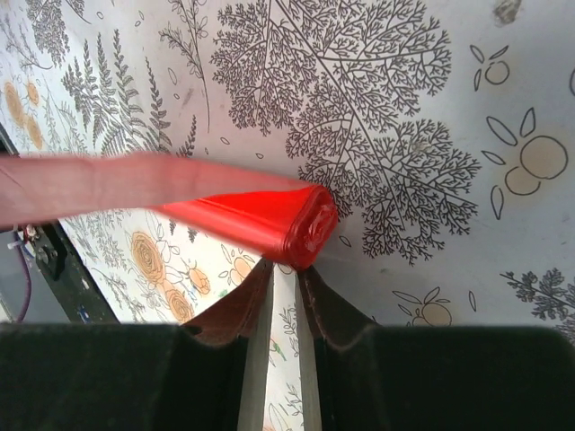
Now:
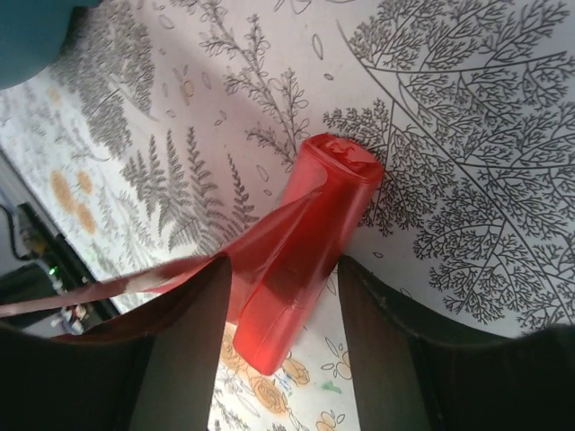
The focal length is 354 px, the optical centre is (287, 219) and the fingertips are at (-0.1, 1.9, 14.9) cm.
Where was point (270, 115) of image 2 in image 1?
[178, 14]
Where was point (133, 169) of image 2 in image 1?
[71, 77]
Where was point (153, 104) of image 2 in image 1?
[85, 5]
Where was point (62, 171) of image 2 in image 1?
[13, 83]
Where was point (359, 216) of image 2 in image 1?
[246, 117]
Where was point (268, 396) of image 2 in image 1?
[179, 309]
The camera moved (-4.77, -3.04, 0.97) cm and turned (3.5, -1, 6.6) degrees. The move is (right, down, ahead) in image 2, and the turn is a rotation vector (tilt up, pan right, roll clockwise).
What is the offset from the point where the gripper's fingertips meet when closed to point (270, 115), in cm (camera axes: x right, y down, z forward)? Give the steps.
In image 1: (178, 14)
Lens distortion: small
Without the rotation = (178, 14) rotated by (-3.5, 1, -6.6) degrees = (167, 56)
Shift in x = 167 - 270 = -103 px
Pixels from centre = 167 - 287 = -120 px
Depth = (focal length * move right - pixels from centre * move ahead) / shift = (354 * (-4.77) - (-120) * 0.97) / (-103) = (-1688.58 - (-116.4)) / (-103) = -1572.18 / (-103) = 15.3 cm
Right of the camera = (x - centre x) * depth / focal length = (270 - 287) * 15.3 / 354 = -0.7 cm
Down from the camera = (y - centre y) * depth / focal length = (115 - 219) * 15.3 / 354 = -4.5 cm
Offset = (right, down, depth) - fingertips = (-0.7, -4.5, 15.3) - (-0.1, 1.9, 14.9) = (-0.6, -6.4, 0.4) cm
Between the fingers? no
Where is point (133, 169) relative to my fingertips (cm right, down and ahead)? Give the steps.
In image 1: (71, 77)
Lens distortion: small
Without the rotation = (71, 77) rotated by (-3.5, 1, -6.6) degrees = (70, 127)
Shift in x = 70 - 133 = -63 px
Pixels from centre = 70 - 287 = -217 px
Depth = (focal length * move right - pixels from centre * move ahead) / shift = (354 * (-4.77) - (-217) * 0.97) / (-63) = (-1688.58 - (-210.49)) / (-63) = -1478.09 / (-63) = 23.5 cm
Right of the camera = (x - centre x) * depth / focal length = (133 - 287) * 23.5 / 354 = -10.2 cm
Down from the camera = (y - centre y) * depth / focal length = (169 - 219) * 23.5 / 354 = -3.3 cm
Offset = (right, down, depth) - fingertips = (-10.2, -3.3, 23.5) - (-0.1, 1.9, 14.9) = (-10.1, -5.2, 8.6) cm
Between the fingers? no
